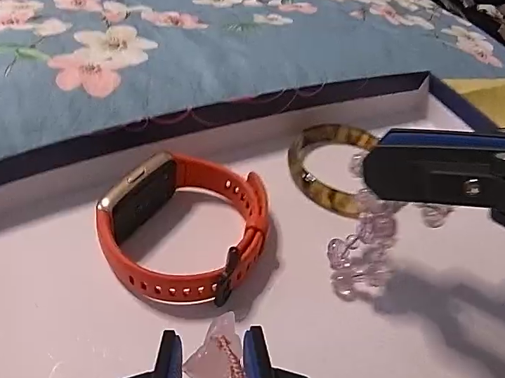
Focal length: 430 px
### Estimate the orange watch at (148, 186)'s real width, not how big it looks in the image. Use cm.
Approx. 6.4 centimetres

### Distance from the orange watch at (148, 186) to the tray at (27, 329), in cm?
Approx. 7.5 centimetres

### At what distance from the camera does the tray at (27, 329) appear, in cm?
Approx. 15.2 centimetres

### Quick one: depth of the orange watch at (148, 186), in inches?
Approx. 6.9 inches

